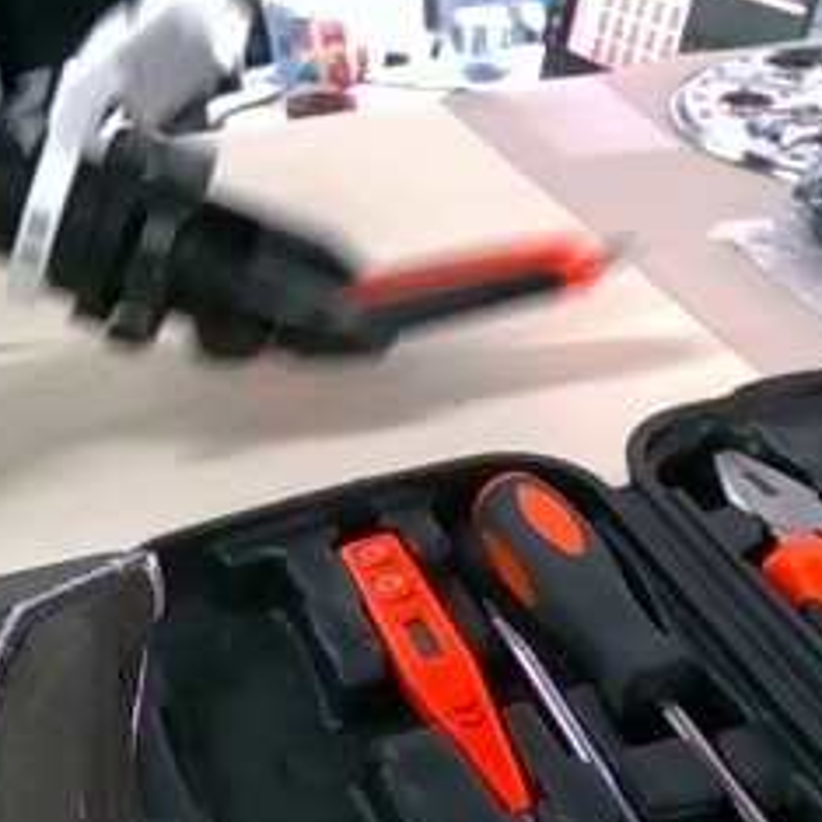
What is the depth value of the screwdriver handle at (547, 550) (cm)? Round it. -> About 35 cm.
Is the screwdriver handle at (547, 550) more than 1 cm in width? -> yes
